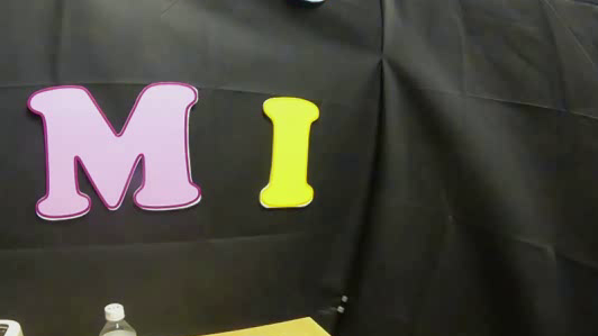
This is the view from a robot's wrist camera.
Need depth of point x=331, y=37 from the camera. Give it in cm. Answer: Approximately 96.4 cm
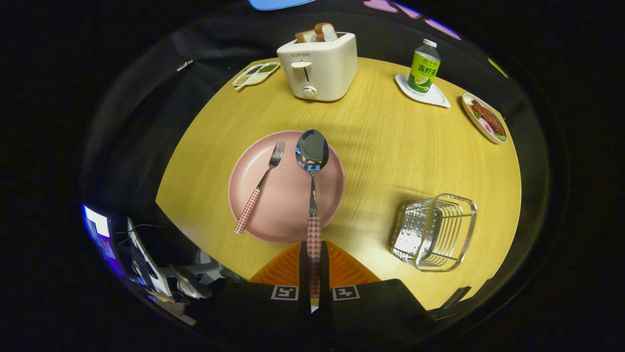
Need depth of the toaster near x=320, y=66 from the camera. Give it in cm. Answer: Approximately 21.2 cm
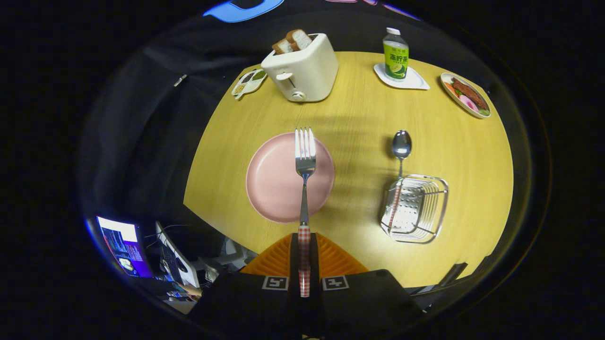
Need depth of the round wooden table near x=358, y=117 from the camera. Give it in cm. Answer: Approximately 31.2 cm
